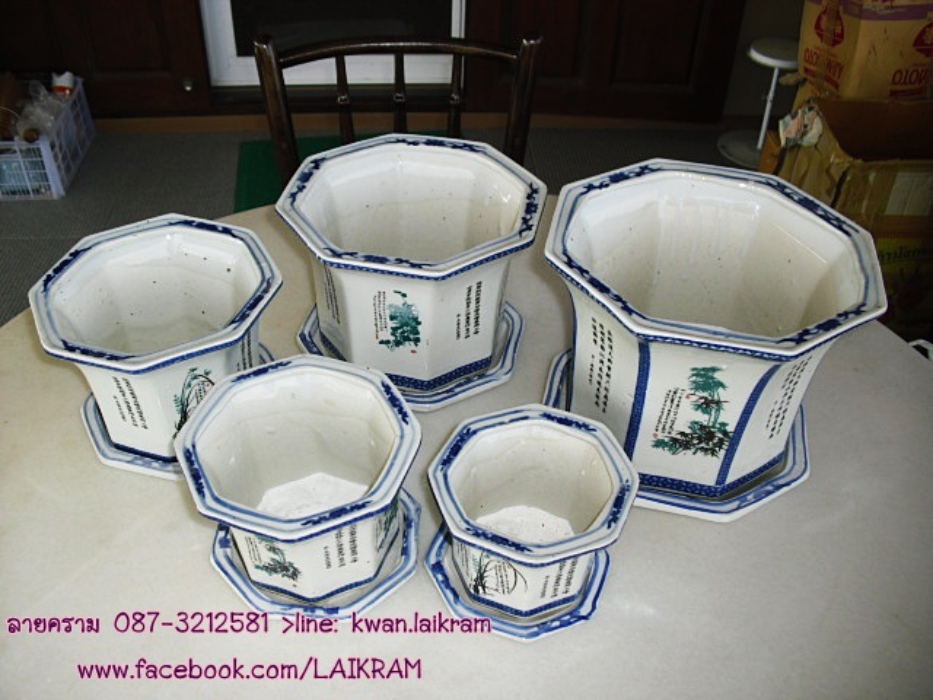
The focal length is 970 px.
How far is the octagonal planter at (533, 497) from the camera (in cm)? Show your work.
Edges: (531, 403), (531, 628)
Physical size ≈ 19.9 cm
Size in the image = 628 − 403 = 225 px
Depth = focal length × physical size / size in the image = 970 × 19.9 / 225 = 85.8 cm
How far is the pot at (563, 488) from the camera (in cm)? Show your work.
Edges: (532, 403), (532, 618)
Physical size ≈ 18.9 cm
Size in the image = 618 − 403 = 215 px
Depth = focal length × physical size / size in the image = 970 × 18.9 / 215 = 85.3 cm
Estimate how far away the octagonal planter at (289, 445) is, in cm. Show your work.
Edges: (297, 355), (297, 606)
Physical size ≈ 21.6 cm
Size in the image = 606 − 355 = 251 px
Depth = focal length × physical size / size in the image = 970 × 21.6 / 251 = 83.5 cm
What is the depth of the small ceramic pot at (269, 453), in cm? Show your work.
Edges: (297, 355), (297, 606)
Physical size ≈ 21.6 cm
Size in the image = 606 − 355 = 251 px
Depth = focal length × physical size / size in the image = 970 × 21.6 / 251 = 83.5 cm
